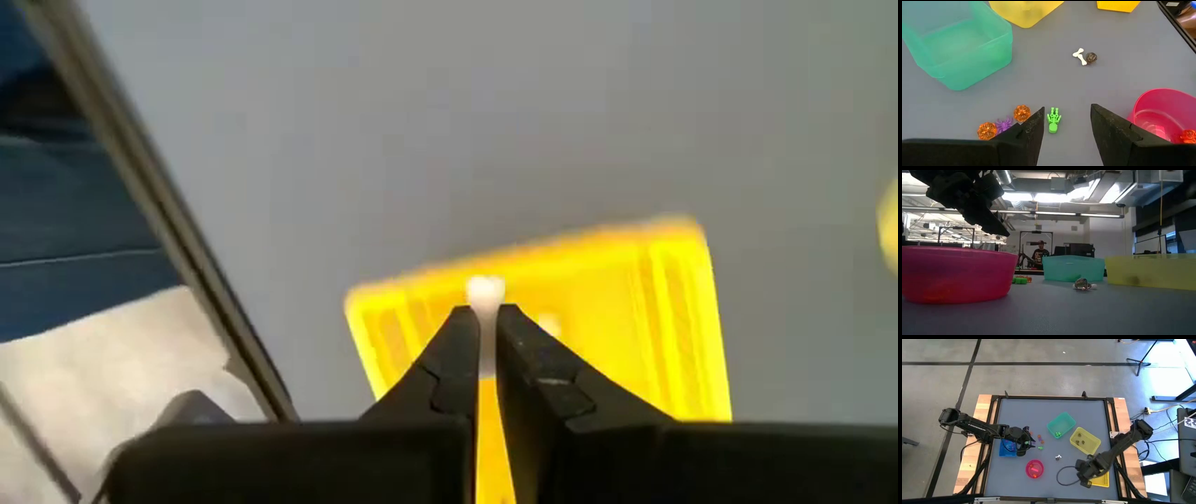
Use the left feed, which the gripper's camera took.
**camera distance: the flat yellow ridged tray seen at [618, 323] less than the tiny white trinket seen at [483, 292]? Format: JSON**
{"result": false}

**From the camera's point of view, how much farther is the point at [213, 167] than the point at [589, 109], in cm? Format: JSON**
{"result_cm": 3.7}

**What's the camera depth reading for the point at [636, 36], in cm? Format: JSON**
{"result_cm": 16.4}

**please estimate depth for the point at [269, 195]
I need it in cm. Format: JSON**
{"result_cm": 21.2}

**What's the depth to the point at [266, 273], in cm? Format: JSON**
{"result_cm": 22.6}

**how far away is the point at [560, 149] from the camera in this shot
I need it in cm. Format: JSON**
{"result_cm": 18.2}

